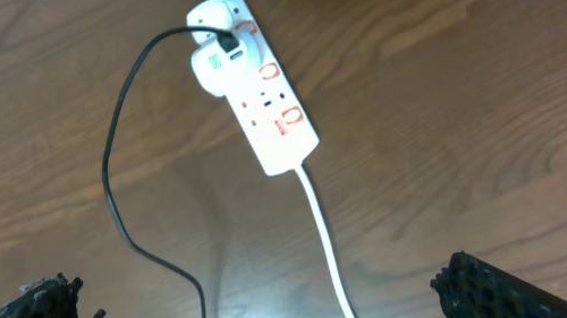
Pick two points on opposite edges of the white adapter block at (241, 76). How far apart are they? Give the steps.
True span ~ 20.4 cm
Edges: (201, 4), (292, 169)
Span in pixels = sqrt((292 - 201)**2 + (169 - 4)**2) = 188 px
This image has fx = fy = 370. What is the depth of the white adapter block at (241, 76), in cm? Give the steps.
Depth = focal length * true span / span in pixels = 370 * 20.4 / 188 = 40.1 cm
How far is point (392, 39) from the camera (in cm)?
40.3
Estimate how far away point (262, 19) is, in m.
0.421
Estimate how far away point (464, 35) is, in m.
0.388
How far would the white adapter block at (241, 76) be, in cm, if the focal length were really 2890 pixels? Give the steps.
Depth = focal length * true span / span in pixels = 2890 * 20.4 / 188 = 313.6 cm
